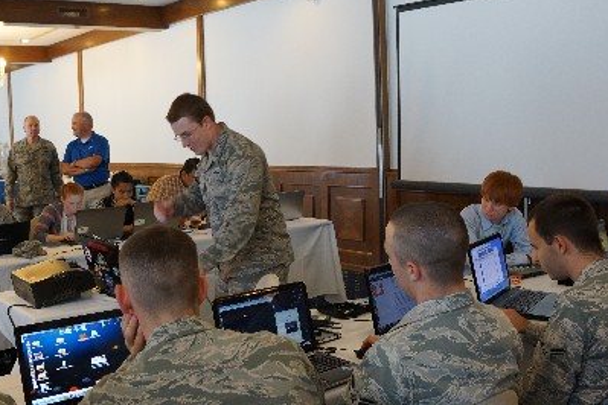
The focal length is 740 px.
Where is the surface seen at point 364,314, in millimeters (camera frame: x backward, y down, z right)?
(-2879, 429, 232)

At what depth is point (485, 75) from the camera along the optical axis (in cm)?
551

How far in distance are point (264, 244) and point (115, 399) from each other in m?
1.98

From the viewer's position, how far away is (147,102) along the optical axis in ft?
31.5

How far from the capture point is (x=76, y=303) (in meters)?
3.19

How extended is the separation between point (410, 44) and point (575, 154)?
1627 mm

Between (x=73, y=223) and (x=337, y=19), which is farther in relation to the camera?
(x=337, y=19)

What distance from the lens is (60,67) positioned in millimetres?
11605

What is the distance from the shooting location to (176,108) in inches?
127

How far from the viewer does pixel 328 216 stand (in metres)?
7.08

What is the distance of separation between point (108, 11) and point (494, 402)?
7812mm

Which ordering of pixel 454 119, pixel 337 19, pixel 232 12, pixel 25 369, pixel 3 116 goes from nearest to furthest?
pixel 25 369 → pixel 454 119 → pixel 337 19 → pixel 232 12 → pixel 3 116

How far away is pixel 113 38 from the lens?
10.1 m

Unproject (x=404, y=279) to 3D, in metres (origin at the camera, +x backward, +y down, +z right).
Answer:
(-1.82, 0.19, 0.24)

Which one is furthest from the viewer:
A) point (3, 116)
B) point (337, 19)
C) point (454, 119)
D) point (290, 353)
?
point (3, 116)

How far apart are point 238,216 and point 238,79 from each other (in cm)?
515

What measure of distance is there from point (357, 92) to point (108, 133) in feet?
16.3

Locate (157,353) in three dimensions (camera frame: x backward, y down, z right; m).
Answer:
(-1.40, 0.29, -0.28)

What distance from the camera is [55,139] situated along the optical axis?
1183 centimetres

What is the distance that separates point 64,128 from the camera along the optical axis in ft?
37.8

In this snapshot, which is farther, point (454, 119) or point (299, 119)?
point (299, 119)

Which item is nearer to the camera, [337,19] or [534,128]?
[534,128]

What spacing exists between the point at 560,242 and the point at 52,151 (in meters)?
5.46
